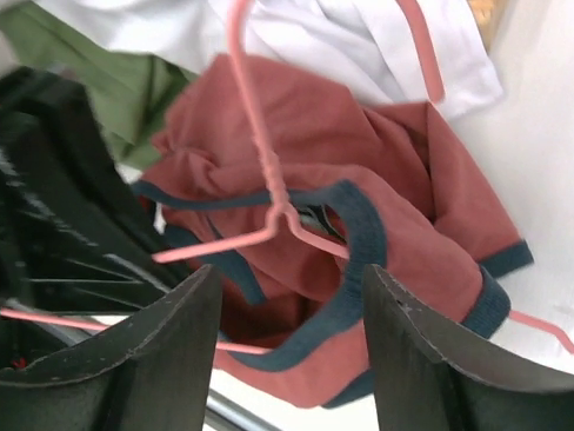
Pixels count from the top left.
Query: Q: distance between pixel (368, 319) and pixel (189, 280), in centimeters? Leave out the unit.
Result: 5.5
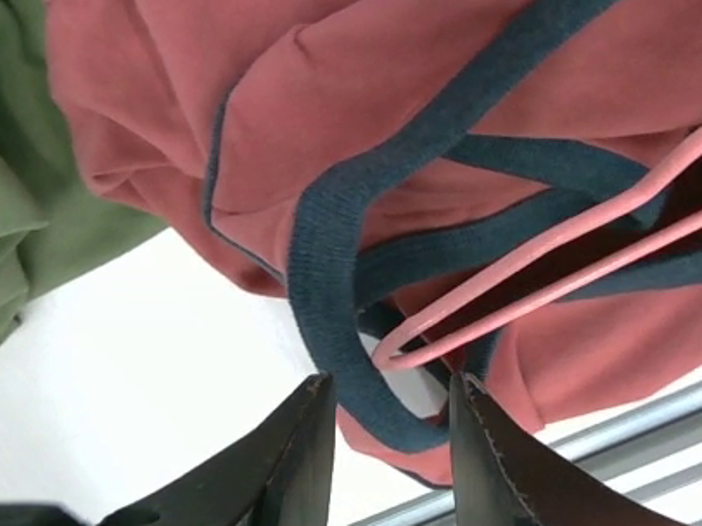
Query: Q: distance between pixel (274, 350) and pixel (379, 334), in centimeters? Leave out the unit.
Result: 7.0
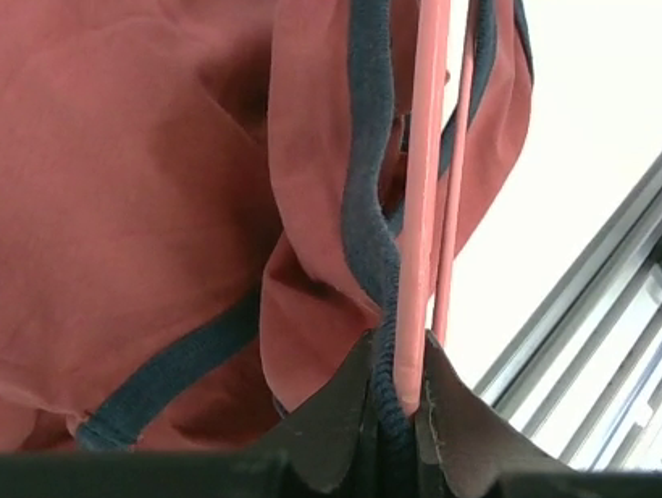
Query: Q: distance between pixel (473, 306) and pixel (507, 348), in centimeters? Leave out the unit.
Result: 3.3
